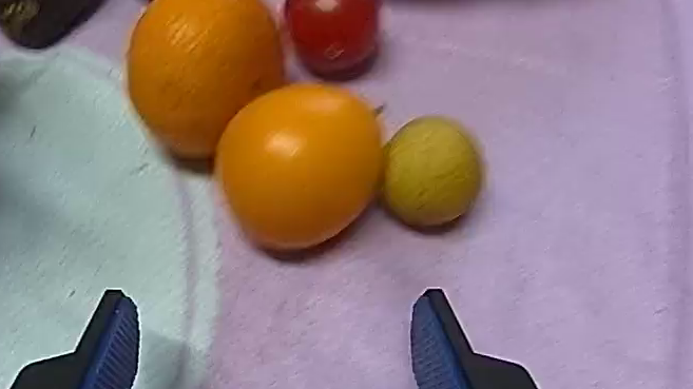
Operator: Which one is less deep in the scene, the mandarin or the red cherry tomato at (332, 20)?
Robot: The mandarin is closer to the camera.
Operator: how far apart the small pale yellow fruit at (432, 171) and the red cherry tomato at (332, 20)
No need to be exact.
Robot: My estimate is 2 inches.
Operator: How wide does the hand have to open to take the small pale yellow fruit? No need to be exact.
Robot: My estimate is 1 inch.
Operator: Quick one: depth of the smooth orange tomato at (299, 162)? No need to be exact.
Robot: 5 inches or so.
